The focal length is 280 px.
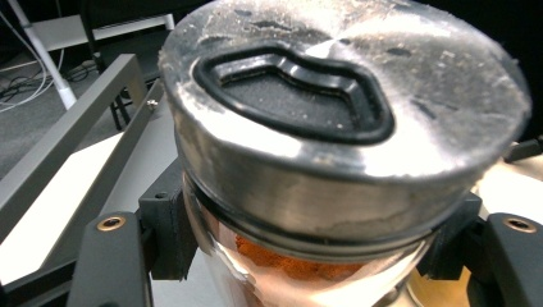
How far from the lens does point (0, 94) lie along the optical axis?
6.775 feet

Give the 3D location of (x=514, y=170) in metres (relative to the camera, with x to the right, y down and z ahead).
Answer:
(0.304, 0.021, 0.345)

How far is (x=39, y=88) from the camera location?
2.150 meters

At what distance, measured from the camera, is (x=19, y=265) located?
10.17 inches

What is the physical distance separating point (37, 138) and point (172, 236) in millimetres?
2199

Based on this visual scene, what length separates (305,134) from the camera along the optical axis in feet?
0.155

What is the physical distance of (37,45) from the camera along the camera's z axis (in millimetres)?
1982

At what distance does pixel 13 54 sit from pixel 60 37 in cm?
51.2

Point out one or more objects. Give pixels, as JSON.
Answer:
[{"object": "jar", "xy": [340, 147]}]

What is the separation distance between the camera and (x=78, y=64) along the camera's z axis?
91.70 inches

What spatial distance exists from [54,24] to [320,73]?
8.902 ft

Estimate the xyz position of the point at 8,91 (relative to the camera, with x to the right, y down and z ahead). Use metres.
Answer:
(-2.023, -0.480, 2.122)

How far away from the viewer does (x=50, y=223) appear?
0.295 metres

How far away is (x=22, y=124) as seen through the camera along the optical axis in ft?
6.027

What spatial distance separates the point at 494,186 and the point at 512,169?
0.160 ft
